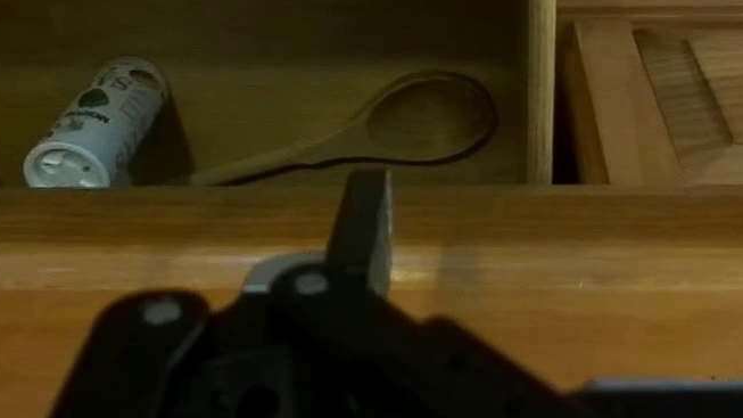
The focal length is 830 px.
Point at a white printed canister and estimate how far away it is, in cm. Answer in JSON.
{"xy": [79, 156], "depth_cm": 40.5}
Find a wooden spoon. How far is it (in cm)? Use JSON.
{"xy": [423, 122], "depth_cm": 48.7}
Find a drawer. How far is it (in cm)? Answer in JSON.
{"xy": [701, 105], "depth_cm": 40.1}
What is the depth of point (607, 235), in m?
0.24
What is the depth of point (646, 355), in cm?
24.2
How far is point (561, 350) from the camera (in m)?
0.24
